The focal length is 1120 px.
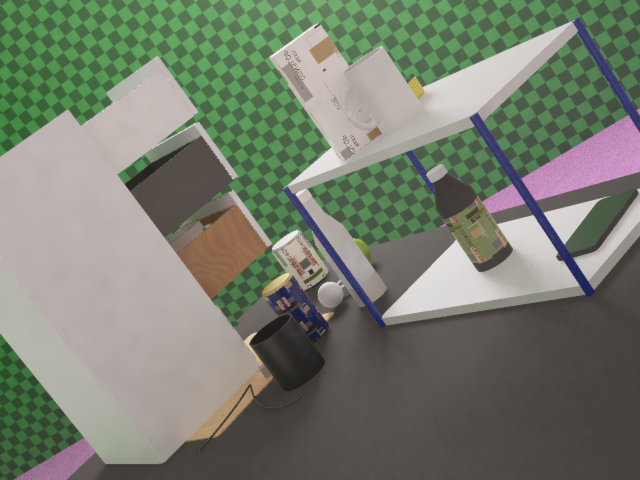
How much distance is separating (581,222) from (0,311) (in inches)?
40.32

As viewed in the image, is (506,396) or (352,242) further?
(352,242)

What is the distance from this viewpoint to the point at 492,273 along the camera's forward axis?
1.691 metres

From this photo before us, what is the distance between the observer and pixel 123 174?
17.011ft

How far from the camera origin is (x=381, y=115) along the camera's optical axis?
1602mm

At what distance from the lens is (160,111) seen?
2.052m

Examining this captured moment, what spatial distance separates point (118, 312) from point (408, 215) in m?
3.232

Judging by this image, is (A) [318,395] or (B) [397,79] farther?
(A) [318,395]

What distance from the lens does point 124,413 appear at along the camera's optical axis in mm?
1901

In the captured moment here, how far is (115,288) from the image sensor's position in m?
1.926

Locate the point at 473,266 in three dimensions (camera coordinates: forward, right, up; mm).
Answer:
(1771, 243, -42)

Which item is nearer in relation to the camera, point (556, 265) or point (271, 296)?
point (556, 265)

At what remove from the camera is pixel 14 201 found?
1.854 meters

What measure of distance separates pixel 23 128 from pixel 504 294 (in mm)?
3986

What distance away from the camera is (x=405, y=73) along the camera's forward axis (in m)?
4.835

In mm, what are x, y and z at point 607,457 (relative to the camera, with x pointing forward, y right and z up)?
(1093, 281, -212)

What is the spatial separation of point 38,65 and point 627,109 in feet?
12.980
